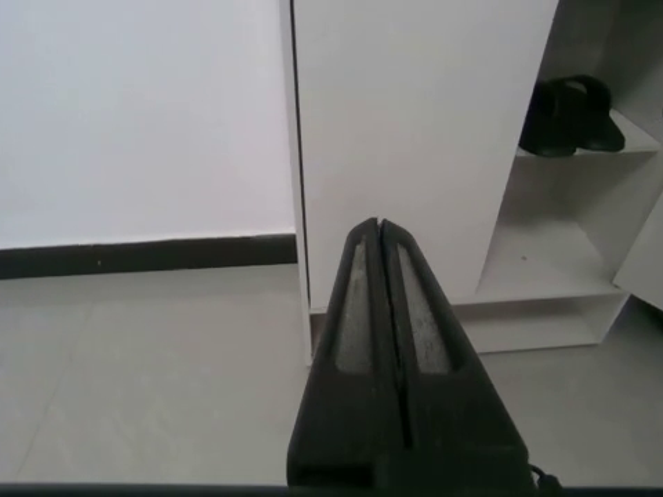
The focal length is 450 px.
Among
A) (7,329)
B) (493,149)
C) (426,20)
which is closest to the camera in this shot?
(426,20)

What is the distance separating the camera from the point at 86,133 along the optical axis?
2.231ft

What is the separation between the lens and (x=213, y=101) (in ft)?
2.187

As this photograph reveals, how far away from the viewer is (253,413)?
25.33 inches

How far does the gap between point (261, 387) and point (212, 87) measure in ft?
1.468

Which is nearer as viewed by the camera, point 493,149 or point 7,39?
point 493,149

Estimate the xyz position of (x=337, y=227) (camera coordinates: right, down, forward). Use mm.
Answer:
(7, -25, 516)

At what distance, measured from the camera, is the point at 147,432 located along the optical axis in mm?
624

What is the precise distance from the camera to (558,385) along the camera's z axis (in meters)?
0.681

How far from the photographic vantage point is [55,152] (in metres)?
0.693

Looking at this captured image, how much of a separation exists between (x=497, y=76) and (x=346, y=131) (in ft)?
0.503

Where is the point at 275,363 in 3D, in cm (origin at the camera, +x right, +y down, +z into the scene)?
(-8.8, 18.1, 70.2)

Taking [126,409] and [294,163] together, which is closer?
[294,163]

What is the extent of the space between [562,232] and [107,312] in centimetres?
77.6

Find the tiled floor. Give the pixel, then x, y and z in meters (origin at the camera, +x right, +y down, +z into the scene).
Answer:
(109, 373), at (-0.340, 0.192, 0.689)

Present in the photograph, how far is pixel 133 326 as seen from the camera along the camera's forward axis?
75.0cm

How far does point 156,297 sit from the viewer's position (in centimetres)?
79.3

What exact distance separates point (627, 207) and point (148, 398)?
0.738 meters
